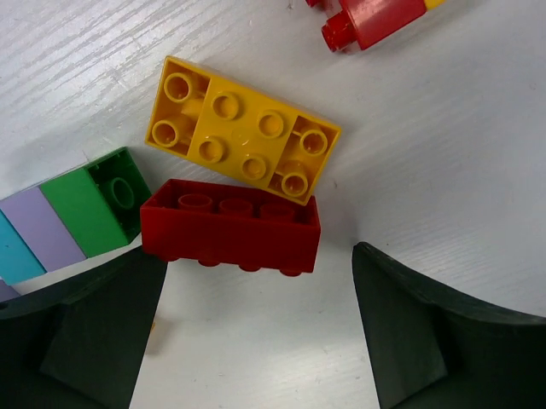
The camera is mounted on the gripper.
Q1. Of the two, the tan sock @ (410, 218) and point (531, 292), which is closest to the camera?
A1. Tan sock not visible.

Q2. Give the pixel coordinates of a yellow brick.
A2. (243, 128)

Q3. Distance of point (418, 227) from the lens in m?
A3. Around 0.145 meters.

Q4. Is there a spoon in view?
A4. No.

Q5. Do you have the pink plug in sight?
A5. No.

Q6. Figure out whether point (96, 354) or point (440, 362) is nearer the camera.
A6. Point (440, 362).

